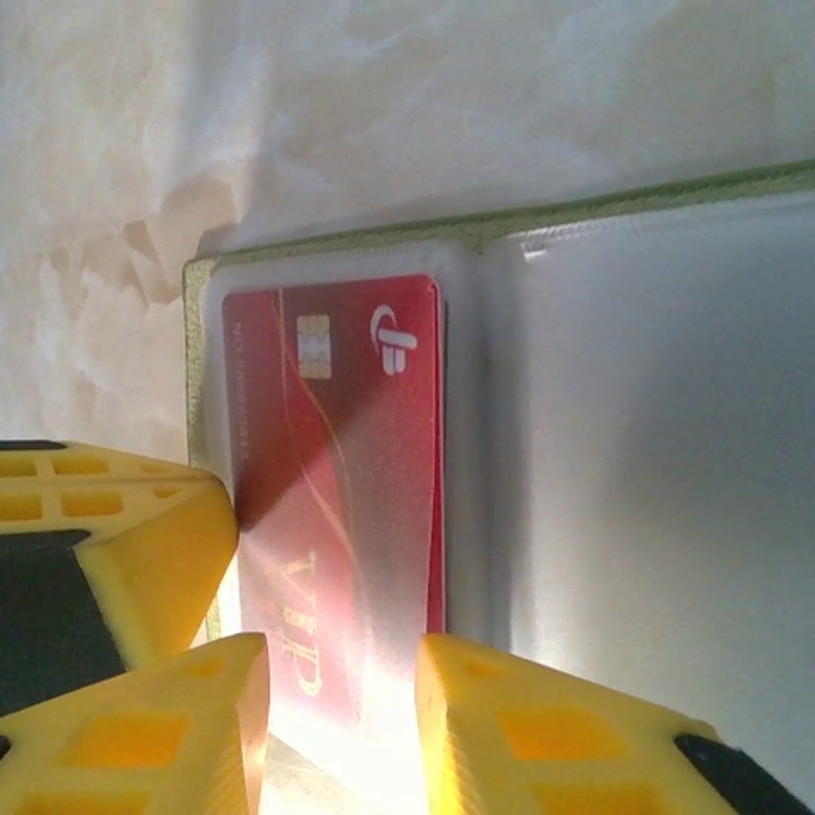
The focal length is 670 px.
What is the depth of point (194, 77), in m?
0.144
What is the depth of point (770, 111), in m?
0.082
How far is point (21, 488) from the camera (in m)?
0.118
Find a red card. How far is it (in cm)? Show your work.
Location: (333, 364)
Edge pixels: (329, 284), (357, 733)
Size in the image = √((357 − 329)² + (733 − 284)²) = 450 px
Actual size ≈ 8.2 cm
Depth = focal length × actual size / size in the image = 670 × 8.2 / 450 = 12.2 cm
